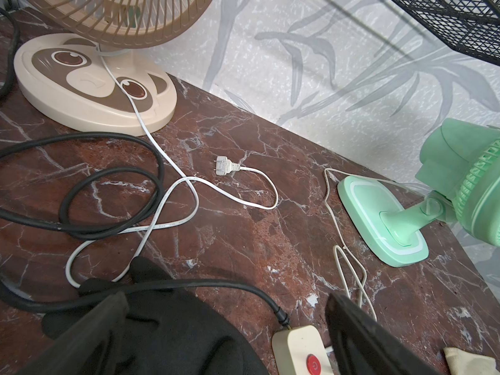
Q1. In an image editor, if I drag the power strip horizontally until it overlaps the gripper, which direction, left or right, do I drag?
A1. Left.

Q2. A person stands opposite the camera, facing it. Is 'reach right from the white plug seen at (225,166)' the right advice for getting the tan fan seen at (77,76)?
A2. Yes.

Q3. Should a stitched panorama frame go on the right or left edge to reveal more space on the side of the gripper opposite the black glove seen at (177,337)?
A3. Right.

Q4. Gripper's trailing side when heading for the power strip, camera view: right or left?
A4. Left.

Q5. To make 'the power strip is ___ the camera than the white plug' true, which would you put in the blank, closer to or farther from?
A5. Closer to.

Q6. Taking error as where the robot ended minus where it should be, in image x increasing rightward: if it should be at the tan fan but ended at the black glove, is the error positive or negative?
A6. Positive.

